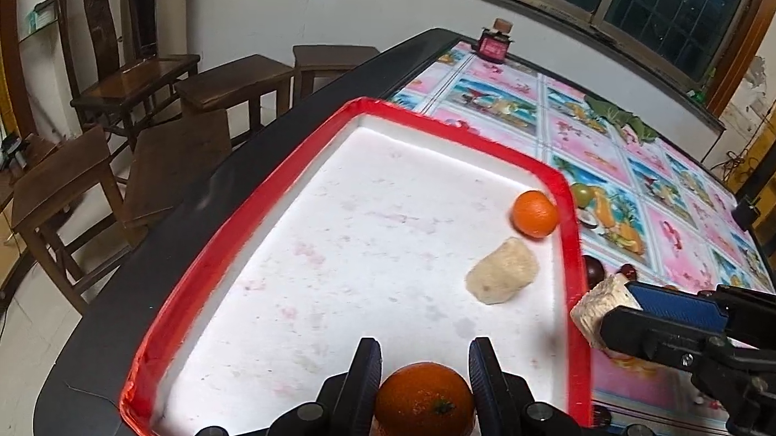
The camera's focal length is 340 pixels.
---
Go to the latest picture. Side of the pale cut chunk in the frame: right.
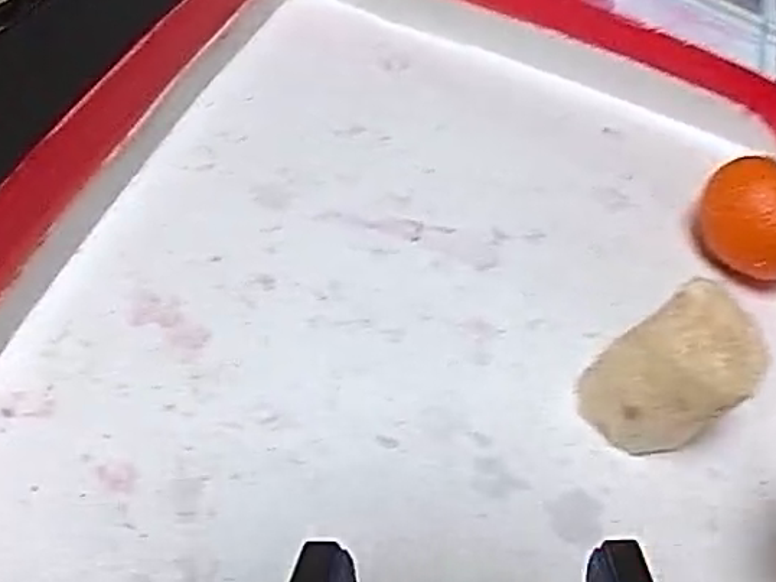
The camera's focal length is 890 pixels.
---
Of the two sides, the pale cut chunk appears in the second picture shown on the right.
